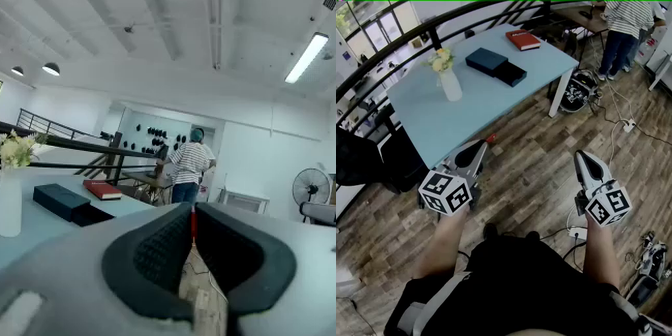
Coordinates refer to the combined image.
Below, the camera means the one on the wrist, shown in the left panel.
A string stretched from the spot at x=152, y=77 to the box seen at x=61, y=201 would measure 4.04 meters.
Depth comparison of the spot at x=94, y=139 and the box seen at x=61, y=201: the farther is the spot at x=94, y=139.
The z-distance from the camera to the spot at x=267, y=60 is 2.34 meters.
